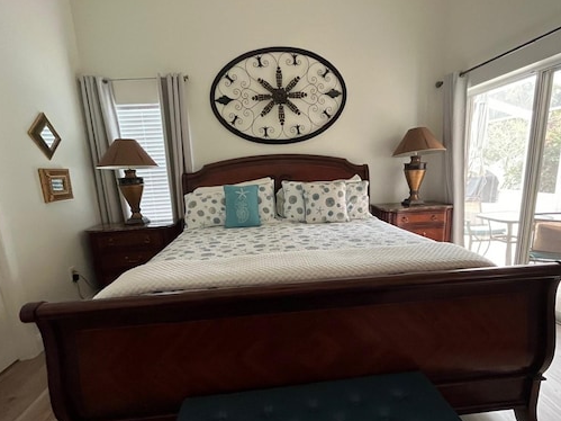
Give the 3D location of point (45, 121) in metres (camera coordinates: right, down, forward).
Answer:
(-1.86, -0.70, 2.55)

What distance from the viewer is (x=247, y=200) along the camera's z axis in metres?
2.71

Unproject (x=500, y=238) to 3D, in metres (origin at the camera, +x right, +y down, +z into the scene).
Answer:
(2.11, 0.27, 2.83)

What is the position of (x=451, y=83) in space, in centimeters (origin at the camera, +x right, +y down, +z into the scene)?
(173, -127, 310)

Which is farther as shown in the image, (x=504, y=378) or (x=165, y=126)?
(x=165, y=126)

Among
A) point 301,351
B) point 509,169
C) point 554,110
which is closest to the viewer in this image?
point 301,351

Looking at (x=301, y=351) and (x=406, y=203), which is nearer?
(x=301, y=351)

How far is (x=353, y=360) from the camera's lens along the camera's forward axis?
1.20 m

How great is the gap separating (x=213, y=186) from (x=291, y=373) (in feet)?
7.51

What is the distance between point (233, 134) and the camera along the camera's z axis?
325cm

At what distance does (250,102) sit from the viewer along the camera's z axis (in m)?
3.24

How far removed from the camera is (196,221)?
2.79m

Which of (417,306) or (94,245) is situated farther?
(94,245)

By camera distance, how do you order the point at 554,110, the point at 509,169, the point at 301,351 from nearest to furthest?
the point at 301,351 < the point at 554,110 < the point at 509,169

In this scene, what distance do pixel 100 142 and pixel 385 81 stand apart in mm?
2979

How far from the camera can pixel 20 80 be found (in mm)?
2353

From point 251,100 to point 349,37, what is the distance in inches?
47.5

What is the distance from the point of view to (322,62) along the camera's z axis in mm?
3246

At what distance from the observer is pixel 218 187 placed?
117 inches

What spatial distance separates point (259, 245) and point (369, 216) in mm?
1315

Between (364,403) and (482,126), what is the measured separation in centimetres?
314

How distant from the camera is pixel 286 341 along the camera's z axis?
1.18 metres

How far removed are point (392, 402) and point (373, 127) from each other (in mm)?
2903
